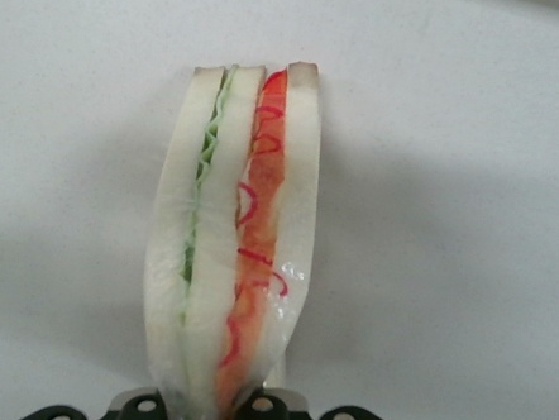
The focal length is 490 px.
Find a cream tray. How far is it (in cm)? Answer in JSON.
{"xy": [0, 152], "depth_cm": 20.3}
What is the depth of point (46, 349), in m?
0.23
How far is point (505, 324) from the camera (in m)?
0.22
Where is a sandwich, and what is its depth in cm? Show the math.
Pixel: (235, 240)
Edge pixels: (144, 263), (309, 281)
Apparent size = sqrt((309 - 144)**2 + (281 - 263)**2) = 166 px
Real size ~ 4.5 cm
Depth = focal length * real size / apparent size = 490 * 4.5 / 166 = 13.3 cm
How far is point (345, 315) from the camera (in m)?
0.22
